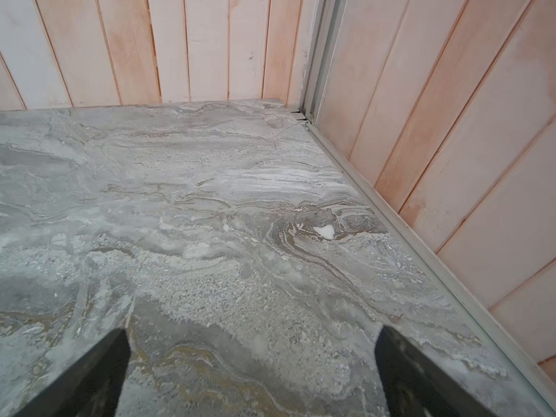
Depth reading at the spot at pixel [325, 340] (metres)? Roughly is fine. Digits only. 0.20
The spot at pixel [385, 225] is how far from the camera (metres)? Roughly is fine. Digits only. 0.30
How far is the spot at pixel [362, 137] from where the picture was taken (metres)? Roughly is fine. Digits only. 0.40
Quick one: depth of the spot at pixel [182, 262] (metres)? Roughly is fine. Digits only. 0.22
